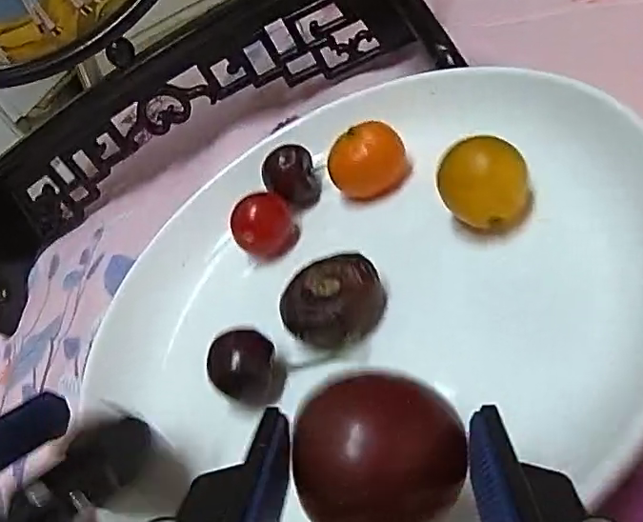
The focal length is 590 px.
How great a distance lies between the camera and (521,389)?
0.18m

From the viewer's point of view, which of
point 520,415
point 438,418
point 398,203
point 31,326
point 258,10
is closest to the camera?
point 438,418

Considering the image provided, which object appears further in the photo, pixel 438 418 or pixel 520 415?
pixel 520 415

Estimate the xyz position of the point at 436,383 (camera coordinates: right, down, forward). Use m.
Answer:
(0.039, 0.042, 0.195)

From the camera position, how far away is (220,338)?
0.22 m

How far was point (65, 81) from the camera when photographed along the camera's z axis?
1363mm

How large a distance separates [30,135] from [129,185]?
0.294 feet

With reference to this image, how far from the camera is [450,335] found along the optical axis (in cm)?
20.6

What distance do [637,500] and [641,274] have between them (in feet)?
0.23

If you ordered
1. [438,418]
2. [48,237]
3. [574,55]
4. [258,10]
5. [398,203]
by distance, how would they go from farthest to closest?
[48,237] > [258,10] > [574,55] > [398,203] > [438,418]

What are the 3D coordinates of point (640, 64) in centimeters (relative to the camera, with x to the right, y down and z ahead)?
(16.3, -10.4, 25.9)

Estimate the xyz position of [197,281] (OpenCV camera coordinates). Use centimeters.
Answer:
(-6.4, 1.0, 29.8)

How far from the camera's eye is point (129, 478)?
0.17m

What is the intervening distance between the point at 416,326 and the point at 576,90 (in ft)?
0.38

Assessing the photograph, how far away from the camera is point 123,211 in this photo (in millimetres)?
415

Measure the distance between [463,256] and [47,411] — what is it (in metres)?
0.17

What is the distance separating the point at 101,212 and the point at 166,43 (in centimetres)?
14.7

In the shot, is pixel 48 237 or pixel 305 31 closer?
pixel 305 31

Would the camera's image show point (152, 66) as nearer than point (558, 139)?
No

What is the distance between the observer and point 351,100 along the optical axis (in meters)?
0.30

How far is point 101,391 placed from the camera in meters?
0.24

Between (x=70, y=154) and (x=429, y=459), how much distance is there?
1.252 ft

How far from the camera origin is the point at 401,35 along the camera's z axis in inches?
14.10
